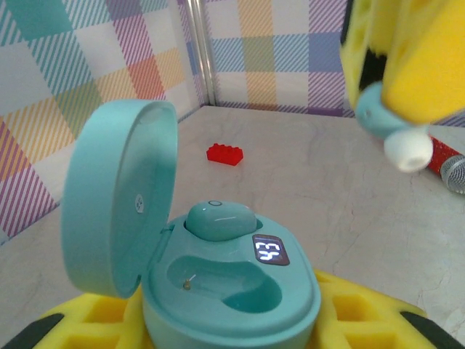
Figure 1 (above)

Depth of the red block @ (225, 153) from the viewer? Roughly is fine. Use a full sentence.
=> Measured from the camera, the red block @ (225, 153) is 0.53 m away.
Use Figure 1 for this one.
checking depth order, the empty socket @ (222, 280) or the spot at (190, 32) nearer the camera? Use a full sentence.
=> Of the empty socket @ (222, 280) and the spot at (190, 32), the one in front from the camera's view is the empty socket @ (222, 280).
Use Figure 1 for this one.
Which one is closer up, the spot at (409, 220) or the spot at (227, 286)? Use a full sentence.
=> Of the spot at (227, 286) and the spot at (409, 220), the one nearer the lens is the spot at (227, 286).
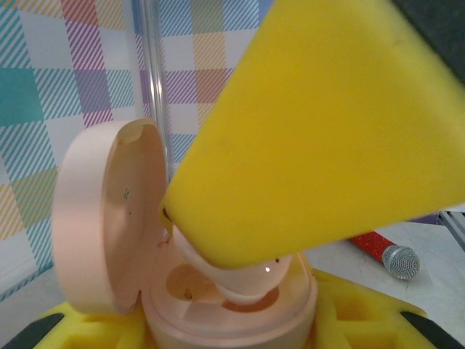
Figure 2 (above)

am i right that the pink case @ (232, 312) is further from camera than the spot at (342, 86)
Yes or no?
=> yes
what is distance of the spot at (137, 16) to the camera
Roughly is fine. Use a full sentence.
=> Relative to the camera, the spot at (137, 16) sits at a depth of 0.73 m.
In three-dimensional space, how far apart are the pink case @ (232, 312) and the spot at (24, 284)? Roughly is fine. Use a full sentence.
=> The Euclidean distance from the pink case @ (232, 312) to the spot at (24, 284) measures 0.58 m.
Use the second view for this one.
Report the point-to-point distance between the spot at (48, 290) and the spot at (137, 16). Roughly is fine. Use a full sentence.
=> From the spot at (48, 290) to the spot at (137, 16) it is 0.66 m.
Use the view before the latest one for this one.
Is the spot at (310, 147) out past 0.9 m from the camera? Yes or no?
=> no
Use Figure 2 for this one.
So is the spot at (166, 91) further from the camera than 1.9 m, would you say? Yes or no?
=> no
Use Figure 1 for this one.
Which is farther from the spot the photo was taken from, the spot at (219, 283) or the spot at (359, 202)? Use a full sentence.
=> Of the spot at (219, 283) and the spot at (359, 202), the one farther from the camera is the spot at (359, 202).
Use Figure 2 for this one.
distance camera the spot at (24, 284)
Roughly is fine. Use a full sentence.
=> The spot at (24, 284) has a depth from the camera of 0.49 m.
